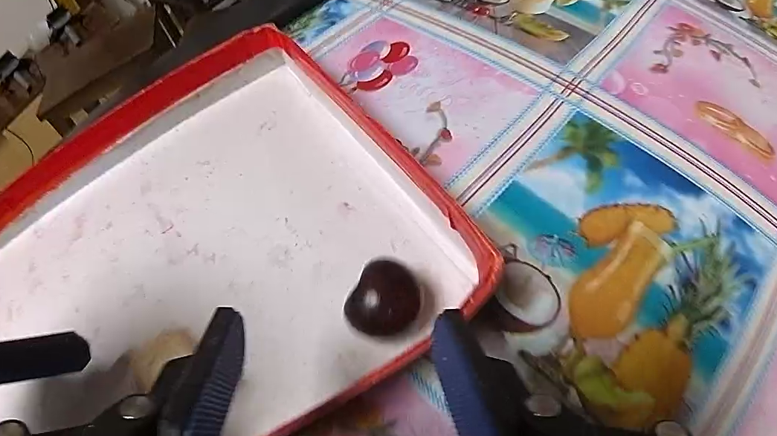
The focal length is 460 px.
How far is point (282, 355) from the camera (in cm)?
17.2
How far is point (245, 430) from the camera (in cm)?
15.7
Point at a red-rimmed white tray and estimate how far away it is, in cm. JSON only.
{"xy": [239, 184], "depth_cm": 22.8}
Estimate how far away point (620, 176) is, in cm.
18.0
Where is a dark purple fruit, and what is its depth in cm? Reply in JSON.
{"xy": [383, 305], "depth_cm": 15.3}
